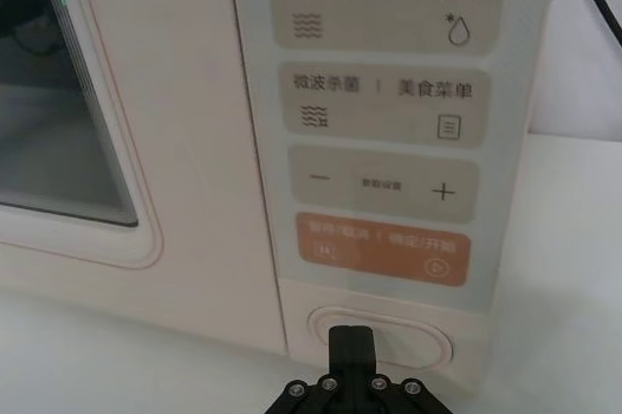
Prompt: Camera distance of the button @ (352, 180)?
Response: The depth is 14.6 centimetres.

